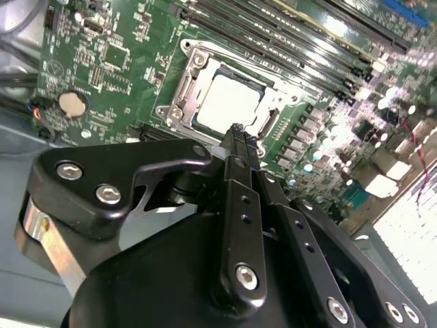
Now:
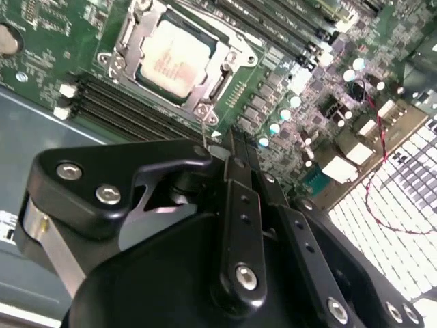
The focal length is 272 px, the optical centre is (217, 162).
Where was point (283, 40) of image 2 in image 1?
[322, 79]
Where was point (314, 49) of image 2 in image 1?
[350, 85]
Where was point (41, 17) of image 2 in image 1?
[106, 81]
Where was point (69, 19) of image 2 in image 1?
[130, 80]
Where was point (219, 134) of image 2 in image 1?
[266, 164]
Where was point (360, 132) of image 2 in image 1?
[396, 150]
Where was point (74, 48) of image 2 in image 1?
[134, 104]
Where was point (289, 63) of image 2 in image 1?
[327, 97]
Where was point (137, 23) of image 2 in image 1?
[194, 79]
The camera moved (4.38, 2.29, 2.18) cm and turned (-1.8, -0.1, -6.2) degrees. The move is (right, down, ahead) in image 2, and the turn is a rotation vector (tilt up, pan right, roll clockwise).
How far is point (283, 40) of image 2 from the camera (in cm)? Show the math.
Match in image 1: (322, 79)
Lens distortion: small
With the camera's turn undone = (322, 79) rotated by (1.8, 0.1, 6.2) degrees = (332, 82)
Disparity in x = 332 - 283 = 49 px
Pixels from centre = 332 - 217 = 115 px
Depth = (focal length · move right - pixels from centre · move ahead) / disparity = (272 · 4.38 - 115 · 2.18) / 49 = (1191.36 - 250.7) / 49 = 940.66 / 49 = 19.2 cm
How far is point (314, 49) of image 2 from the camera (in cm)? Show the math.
Match in image 1: (350, 85)
Lens distortion: small
With the camera's turn undone = (350, 85) rotated by (1.8, 0.1, 6.2) degrees = (360, 91)
Disparity in x = 360 - 314 = 46 px
Pixels from centre = 360 - 217 = 143 px
Depth = (focal length · move right - pixels from centre · move ahead) / disparity = (272 · 4.38 - 143 · 2.18) / 46 = (1191.36 - 311.74) / 46 = 879.62 / 46 = 19.1 cm
